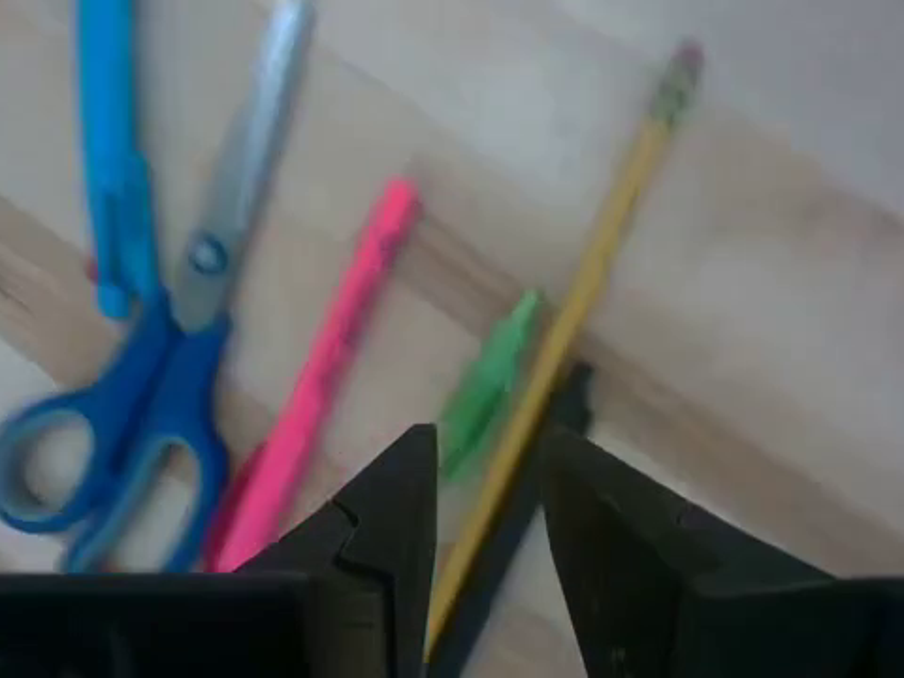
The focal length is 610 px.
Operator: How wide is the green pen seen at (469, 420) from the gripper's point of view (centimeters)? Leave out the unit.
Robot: 1.3
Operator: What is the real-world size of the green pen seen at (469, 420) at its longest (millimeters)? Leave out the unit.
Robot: 57
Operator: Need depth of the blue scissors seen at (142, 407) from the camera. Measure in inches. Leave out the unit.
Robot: 7.2
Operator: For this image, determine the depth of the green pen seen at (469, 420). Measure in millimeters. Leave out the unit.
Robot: 171
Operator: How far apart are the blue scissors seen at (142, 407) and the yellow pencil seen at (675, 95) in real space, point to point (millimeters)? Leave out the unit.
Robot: 175
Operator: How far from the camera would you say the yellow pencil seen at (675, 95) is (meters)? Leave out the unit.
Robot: 0.160
